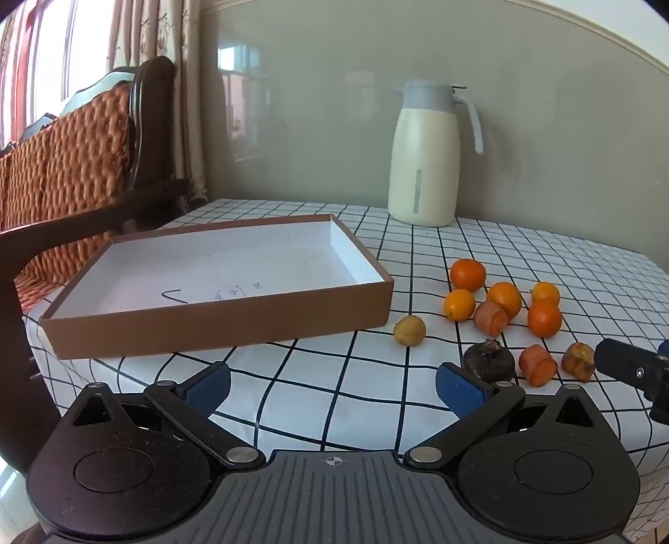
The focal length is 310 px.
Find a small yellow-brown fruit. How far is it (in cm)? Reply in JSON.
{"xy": [409, 331], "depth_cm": 24.5}
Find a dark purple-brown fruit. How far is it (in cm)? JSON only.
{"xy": [486, 359], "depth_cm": 20.5}
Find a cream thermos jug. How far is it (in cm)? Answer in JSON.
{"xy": [426, 146], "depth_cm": 47.8}
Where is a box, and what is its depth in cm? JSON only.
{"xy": [245, 282], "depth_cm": 34.4}
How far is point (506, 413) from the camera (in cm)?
7.2
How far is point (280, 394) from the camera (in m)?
0.208
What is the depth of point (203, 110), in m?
0.659
